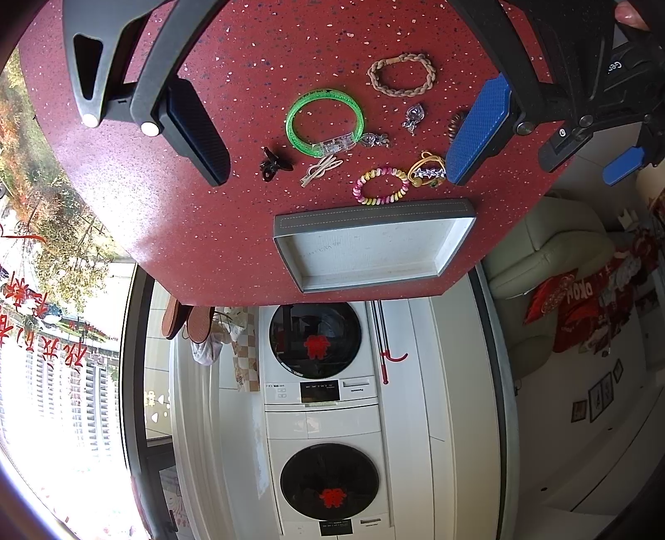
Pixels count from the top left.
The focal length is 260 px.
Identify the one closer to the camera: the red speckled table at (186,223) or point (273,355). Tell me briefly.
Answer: Closer: the red speckled table at (186,223)
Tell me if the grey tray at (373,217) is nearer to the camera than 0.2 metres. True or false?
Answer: false
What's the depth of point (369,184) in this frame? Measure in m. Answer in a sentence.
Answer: The camera is 0.311 metres from point (369,184).
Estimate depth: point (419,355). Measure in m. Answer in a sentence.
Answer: It's 1.301 metres away.
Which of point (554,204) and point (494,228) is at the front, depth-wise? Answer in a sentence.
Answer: I'd say point (494,228).
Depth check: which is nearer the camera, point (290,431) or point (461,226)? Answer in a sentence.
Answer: Point (461,226) is nearer the lens.
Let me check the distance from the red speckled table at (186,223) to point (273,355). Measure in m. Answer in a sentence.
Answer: It's about 1.083 metres.
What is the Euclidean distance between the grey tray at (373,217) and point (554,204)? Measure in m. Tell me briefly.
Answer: Best guess: 1.256 metres.
